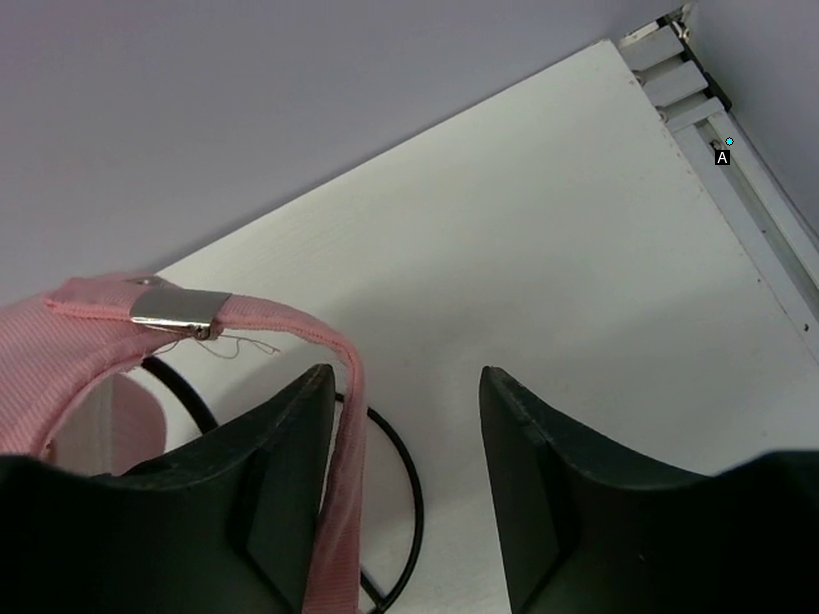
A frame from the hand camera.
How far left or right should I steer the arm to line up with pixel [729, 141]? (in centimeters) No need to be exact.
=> 20 right
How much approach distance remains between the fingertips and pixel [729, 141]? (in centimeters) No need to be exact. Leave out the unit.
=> 19
